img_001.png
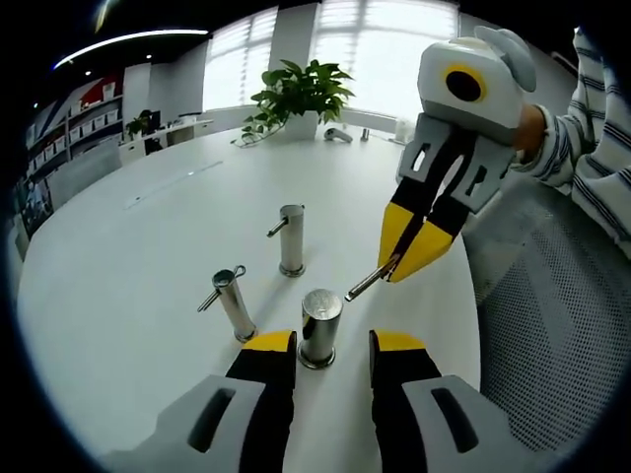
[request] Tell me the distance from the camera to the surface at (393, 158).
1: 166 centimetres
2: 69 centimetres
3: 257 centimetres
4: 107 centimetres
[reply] 2
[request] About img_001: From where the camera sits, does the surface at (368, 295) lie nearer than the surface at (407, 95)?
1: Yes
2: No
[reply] 1
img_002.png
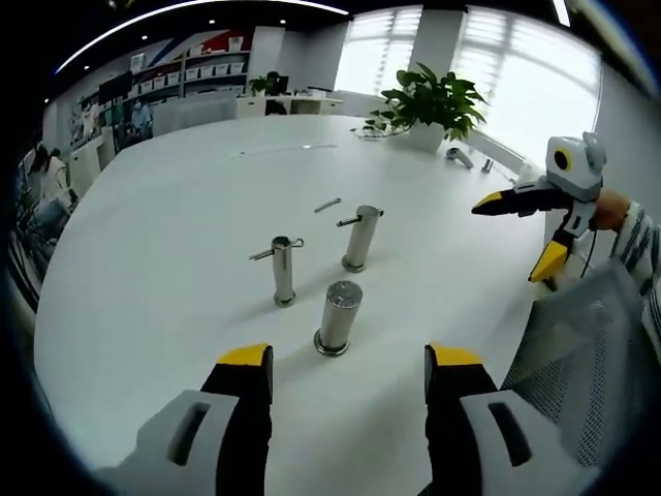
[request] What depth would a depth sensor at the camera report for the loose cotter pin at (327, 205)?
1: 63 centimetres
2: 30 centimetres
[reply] 2
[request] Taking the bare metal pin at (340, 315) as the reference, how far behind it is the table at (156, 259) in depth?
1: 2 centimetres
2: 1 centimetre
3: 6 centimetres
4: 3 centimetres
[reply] 3
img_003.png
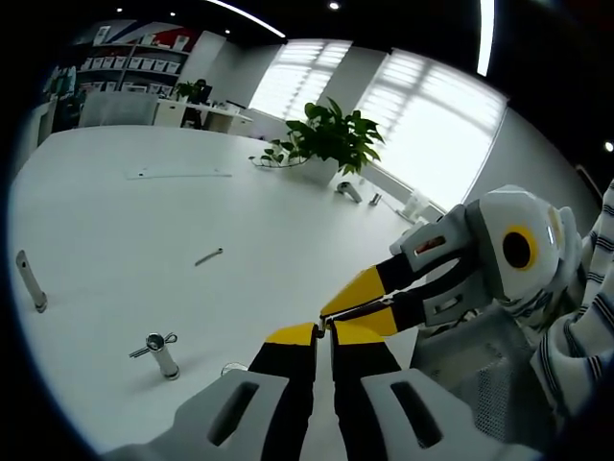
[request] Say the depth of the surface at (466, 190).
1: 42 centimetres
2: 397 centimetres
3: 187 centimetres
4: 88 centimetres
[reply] 3
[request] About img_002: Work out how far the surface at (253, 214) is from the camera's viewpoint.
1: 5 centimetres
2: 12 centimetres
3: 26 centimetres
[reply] 3
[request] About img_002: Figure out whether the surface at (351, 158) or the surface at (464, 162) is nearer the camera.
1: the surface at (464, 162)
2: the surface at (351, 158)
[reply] 2
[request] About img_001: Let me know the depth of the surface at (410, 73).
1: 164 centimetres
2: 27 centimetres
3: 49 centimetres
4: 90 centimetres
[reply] 1
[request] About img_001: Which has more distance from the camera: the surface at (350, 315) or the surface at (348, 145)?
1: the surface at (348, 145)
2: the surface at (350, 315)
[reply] 1
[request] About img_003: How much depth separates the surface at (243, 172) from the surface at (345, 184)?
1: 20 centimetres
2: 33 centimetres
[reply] 2
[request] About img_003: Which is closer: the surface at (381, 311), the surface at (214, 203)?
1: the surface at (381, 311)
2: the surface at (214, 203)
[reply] 1
